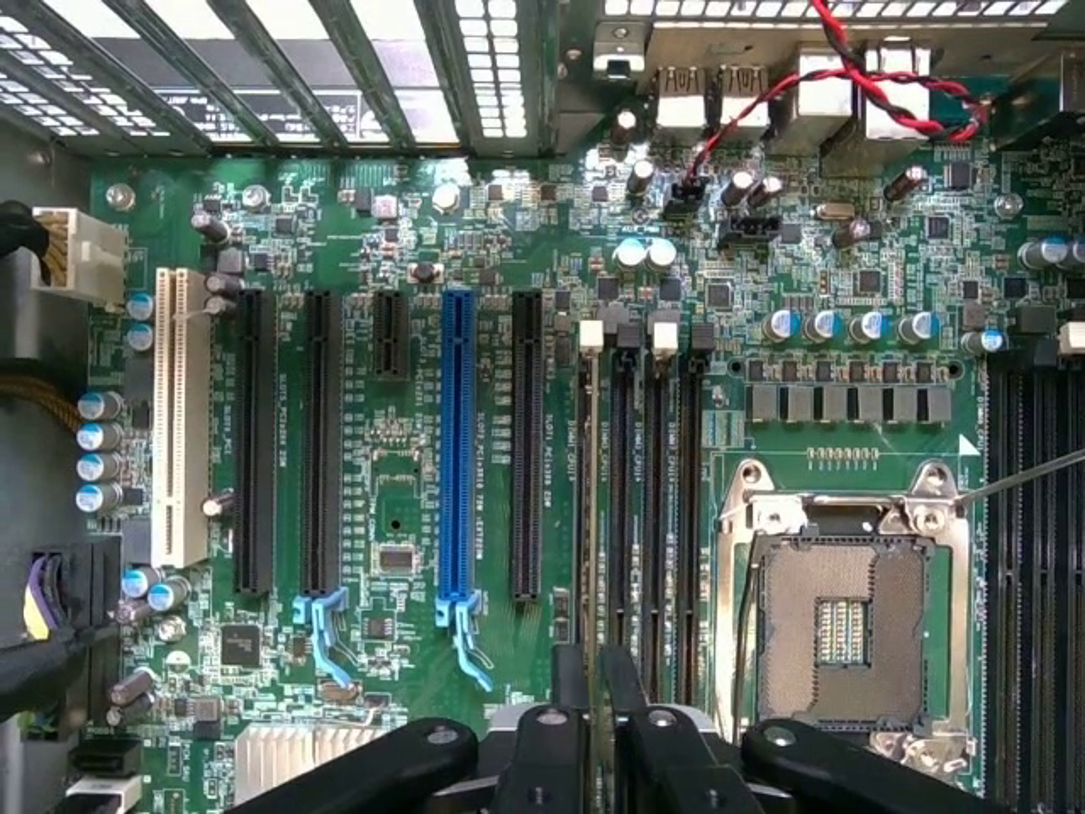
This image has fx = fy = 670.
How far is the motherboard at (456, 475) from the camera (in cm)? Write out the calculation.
True span ≈ 27.0 cm
Edge pixels: (87, 486), (985, 460)
Apparent span = √((985 − 87)² + (486 − 460)²) = 898 px
Distance = focal length × true span / apparent span = 670 × 27.0 / 898 = 20.1 cm
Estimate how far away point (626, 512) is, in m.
0.200
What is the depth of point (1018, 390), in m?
0.199
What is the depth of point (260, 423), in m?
0.201
